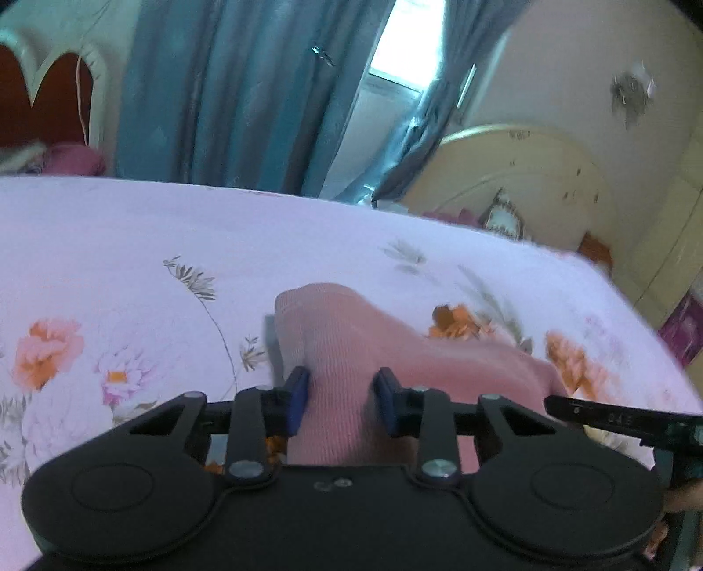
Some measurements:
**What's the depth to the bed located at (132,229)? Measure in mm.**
264 millimetres.

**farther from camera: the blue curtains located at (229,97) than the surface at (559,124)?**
No.

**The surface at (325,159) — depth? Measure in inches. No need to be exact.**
44 inches.

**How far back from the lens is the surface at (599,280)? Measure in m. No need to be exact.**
0.64 metres.

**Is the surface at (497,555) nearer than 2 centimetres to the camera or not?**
No.

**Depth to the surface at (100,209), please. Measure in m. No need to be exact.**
0.27 metres.

